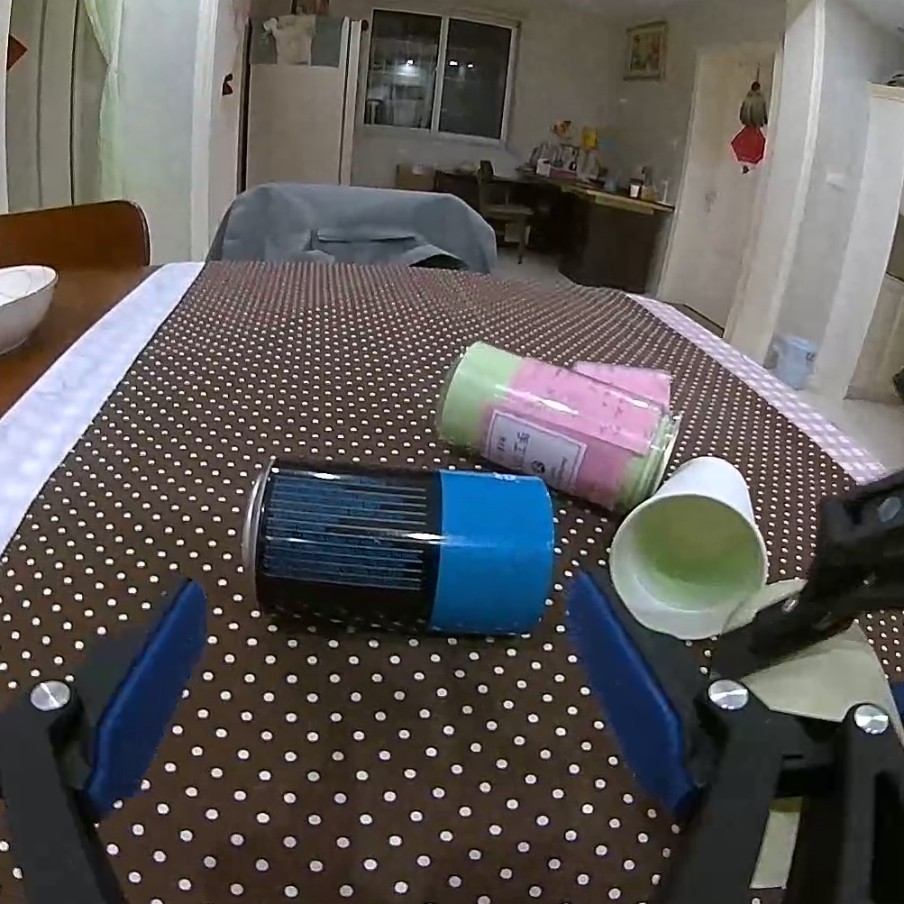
A gripper closing on the blue can at [358, 546] needs an opening of about 6.1 centimetres.
The object referred to as the blue can at [358, 546] is roughly 11.2 centimetres long.
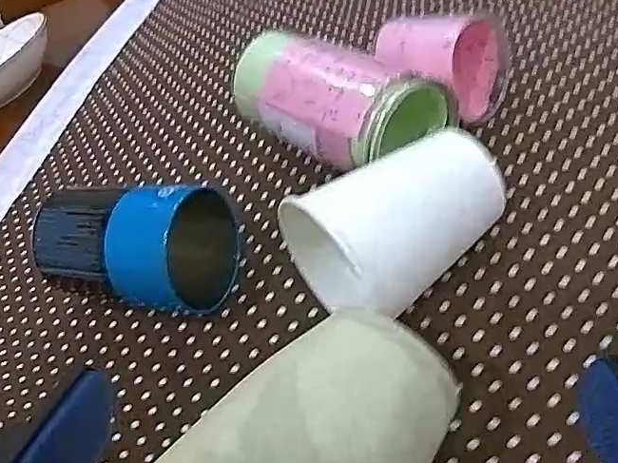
A gripper closing on the cup at [386, 228] needs an opening of about 5.9 centimetres.
The object referred to as the cup at [386, 228] is roughly 10.7 centimetres long.
